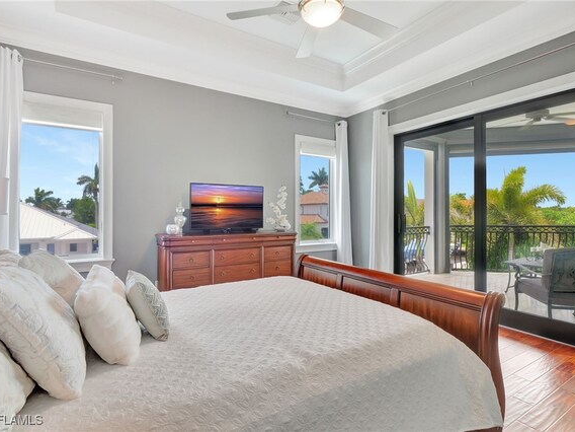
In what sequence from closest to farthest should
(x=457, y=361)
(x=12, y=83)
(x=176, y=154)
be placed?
(x=457, y=361)
(x=12, y=83)
(x=176, y=154)

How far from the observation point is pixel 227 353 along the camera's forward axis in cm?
122

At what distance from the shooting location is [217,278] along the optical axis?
139 inches

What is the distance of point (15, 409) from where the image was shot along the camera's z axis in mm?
839

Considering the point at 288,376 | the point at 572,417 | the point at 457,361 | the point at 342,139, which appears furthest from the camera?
the point at 342,139

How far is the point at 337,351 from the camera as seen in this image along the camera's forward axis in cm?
122

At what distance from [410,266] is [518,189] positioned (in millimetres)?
1712

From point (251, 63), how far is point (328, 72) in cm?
111

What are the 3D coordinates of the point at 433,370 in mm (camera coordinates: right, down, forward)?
(622, 655, 1314)

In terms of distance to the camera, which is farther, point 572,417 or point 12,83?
point 12,83

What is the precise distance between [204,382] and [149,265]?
2.98m

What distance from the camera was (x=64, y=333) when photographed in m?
1.03

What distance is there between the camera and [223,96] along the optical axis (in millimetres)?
4140

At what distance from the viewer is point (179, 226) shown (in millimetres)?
3658

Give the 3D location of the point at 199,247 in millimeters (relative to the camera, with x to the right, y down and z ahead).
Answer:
(-947, 346, 3438)

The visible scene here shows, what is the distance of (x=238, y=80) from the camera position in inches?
160

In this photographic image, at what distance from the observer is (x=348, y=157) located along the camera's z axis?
5.05m

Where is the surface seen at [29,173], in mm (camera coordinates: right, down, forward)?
(-2605, -426, 3257)

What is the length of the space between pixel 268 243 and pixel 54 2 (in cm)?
299

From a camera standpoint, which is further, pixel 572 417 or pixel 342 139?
pixel 342 139

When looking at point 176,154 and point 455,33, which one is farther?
point 176,154

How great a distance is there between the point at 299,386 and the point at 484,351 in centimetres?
101

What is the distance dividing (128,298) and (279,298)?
2.85 ft
